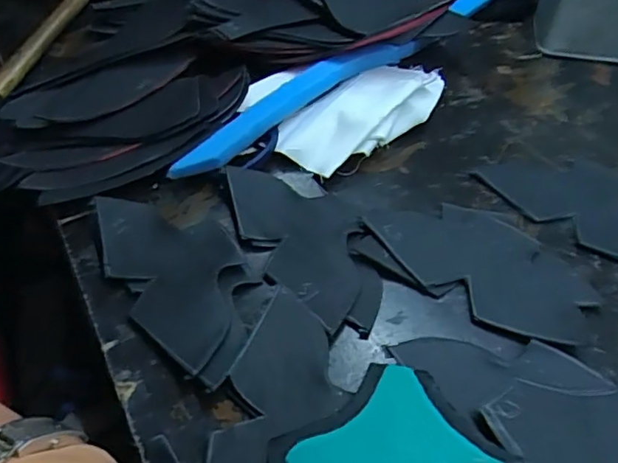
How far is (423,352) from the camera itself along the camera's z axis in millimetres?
358

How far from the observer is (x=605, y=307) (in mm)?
388

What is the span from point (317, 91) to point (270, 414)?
0.299 m

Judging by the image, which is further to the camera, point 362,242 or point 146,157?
point 146,157

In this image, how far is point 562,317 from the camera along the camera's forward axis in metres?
0.376

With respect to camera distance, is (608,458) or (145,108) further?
(145,108)

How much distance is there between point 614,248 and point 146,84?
0.453 meters

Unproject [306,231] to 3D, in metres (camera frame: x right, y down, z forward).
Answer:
(-0.002, 0.000, 0.433)

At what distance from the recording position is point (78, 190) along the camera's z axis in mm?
458

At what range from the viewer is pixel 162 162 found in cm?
47.0

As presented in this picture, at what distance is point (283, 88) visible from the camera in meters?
0.494

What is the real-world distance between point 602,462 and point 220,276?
264mm

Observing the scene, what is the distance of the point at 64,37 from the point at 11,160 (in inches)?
9.58

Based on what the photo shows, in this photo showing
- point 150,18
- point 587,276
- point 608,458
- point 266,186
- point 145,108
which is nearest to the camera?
point 608,458

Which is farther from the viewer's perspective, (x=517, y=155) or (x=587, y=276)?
(x=517, y=155)

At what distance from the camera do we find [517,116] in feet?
1.755

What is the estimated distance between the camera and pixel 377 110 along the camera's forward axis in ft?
1.570

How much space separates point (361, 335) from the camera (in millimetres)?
379

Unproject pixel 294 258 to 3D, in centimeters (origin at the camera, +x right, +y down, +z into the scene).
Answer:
(-1.1, 2.0, 41.6)

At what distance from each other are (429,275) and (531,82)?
0.286 meters

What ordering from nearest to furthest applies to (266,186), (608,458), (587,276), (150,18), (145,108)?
1. (608,458)
2. (587,276)
3. (266,186)
4. (145,108)
5. (150,18)

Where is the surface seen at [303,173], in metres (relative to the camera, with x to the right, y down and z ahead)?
(-0.005, -0.051, 0.486)

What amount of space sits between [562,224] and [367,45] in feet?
0.802
